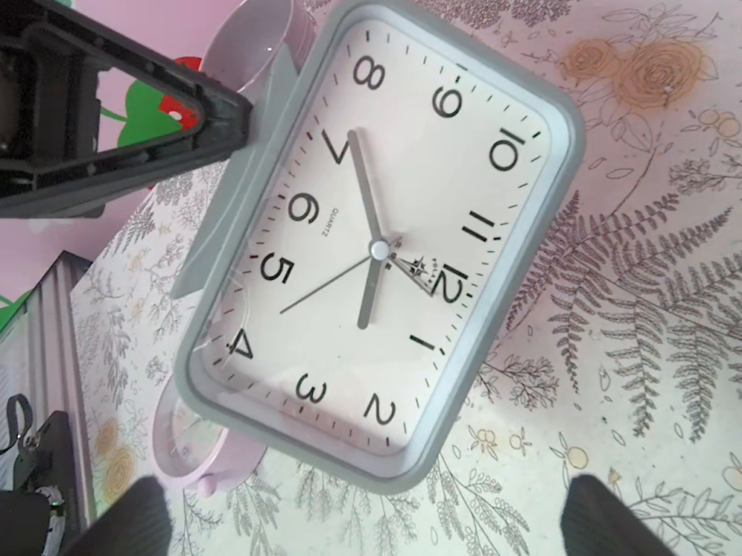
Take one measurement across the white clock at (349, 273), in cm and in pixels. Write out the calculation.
Physical size: about 13.7 cm
Edge pixels: (267, 443), (465, 35)
Apparent size = sqrt((465 - 267)^2 + (443 - 35)^2) = 454 px
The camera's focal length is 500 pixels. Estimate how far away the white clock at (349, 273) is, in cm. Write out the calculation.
Depth = focal length * physical size / apparent size = 500 * 13.7 / 454 = 15.1 cm
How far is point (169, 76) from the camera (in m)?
0.143
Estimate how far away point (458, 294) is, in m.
0.163
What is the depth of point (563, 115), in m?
0.151
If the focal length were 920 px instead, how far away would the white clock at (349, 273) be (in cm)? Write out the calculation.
Depth = focal length * physical size / apparent size = 920 * 13.7 / 454 = 27.8 cm
